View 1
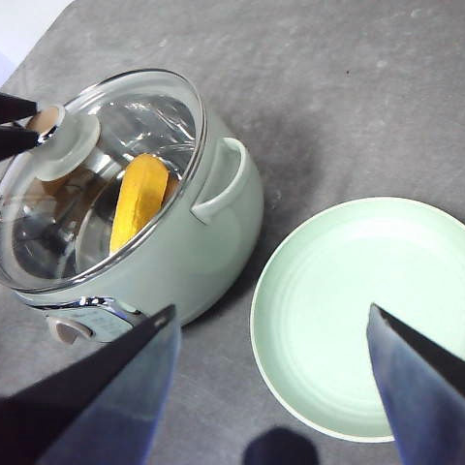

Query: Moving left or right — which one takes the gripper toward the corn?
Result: left
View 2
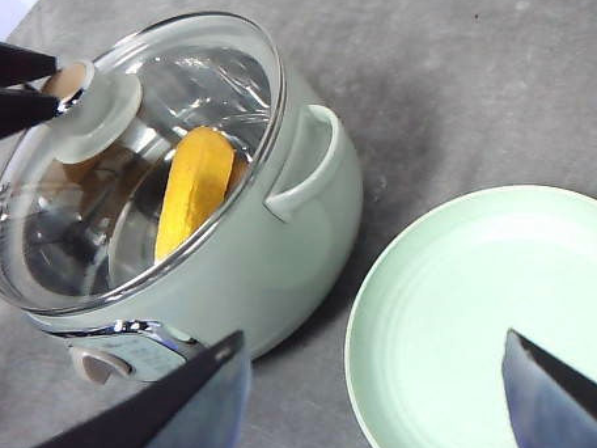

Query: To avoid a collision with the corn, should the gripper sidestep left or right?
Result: right
